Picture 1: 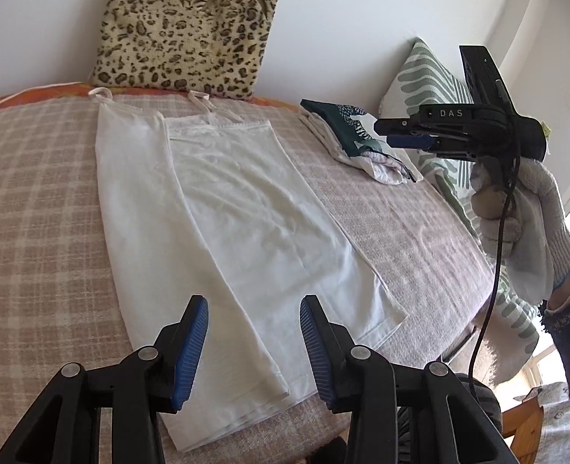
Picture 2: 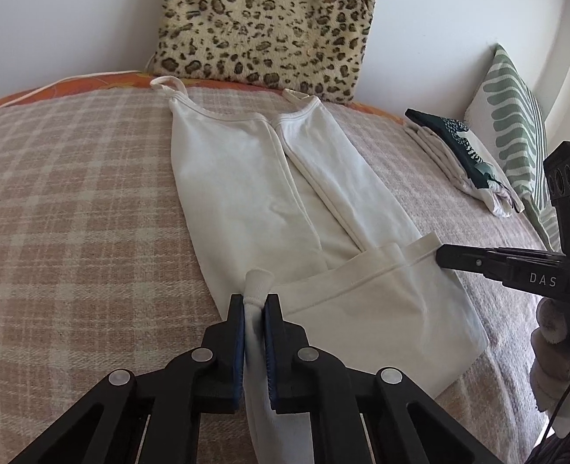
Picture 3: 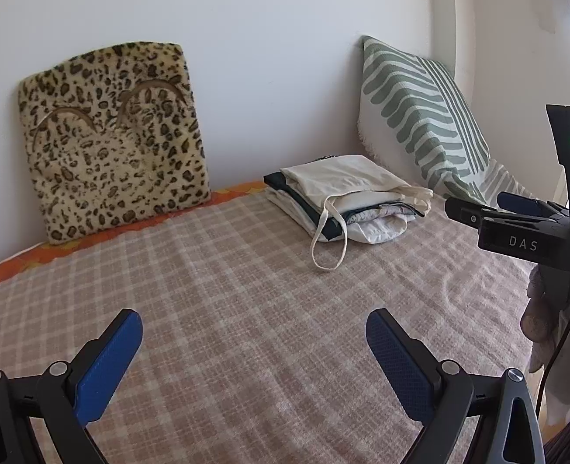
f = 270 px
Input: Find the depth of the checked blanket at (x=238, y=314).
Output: approx. 302 mm
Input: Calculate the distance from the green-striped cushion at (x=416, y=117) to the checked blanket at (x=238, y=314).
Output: approx. 682 mm
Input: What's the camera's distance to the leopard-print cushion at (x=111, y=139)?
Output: approx. 401 mm
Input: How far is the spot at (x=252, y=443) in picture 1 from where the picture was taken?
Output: approx. 147 mm
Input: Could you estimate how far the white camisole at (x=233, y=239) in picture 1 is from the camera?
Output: approx. 260 mm
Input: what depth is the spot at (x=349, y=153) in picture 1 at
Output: approx. 457 mm
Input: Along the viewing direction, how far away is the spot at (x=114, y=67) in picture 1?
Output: approx. 372 mm
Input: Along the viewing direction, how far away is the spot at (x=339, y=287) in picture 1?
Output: approx. 275 mm
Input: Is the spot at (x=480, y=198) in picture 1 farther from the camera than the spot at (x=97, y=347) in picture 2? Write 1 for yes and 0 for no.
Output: 1
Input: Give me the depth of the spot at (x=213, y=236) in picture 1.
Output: approx. 252 mm
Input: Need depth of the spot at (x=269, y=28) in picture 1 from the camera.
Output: approx. 466 mm
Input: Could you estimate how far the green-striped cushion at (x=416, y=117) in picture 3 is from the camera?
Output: approx. 635 mm
